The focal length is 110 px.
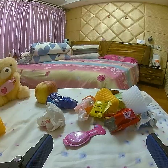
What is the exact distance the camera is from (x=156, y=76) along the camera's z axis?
2.06 metres

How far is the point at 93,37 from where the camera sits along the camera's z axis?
9.778ft

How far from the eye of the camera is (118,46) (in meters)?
2.55

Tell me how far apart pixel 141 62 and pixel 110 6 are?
5.707 ft

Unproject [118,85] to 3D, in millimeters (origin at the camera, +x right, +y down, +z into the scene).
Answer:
(256, 10, 818)

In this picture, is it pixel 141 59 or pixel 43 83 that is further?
pixel 141 59

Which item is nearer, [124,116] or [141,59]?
[124,116]

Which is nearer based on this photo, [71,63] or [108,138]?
[108,138]

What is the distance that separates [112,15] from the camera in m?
2.53

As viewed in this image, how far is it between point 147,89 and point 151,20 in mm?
1750

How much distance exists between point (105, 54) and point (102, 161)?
2.75 meters

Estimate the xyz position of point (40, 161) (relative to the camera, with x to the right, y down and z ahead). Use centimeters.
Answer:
(-3.8, 6.0, 7.0)

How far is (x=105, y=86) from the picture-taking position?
78.7 cm

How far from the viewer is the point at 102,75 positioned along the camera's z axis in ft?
2.71

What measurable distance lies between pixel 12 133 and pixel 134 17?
3.06 meters

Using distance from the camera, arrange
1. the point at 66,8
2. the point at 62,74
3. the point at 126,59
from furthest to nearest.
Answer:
the point at 66,8 > the point at 126,59 > the point at 62,74

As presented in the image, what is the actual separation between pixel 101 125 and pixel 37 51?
1.68m

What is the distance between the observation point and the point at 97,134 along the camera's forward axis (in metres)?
0.24

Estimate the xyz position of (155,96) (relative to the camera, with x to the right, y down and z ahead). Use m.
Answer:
(1.237, 0.175, 1.679)

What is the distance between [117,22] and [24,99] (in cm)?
287.3

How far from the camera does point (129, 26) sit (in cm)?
240.9

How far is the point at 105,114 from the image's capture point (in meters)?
0.28

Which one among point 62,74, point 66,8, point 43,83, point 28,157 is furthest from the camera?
point 66,8
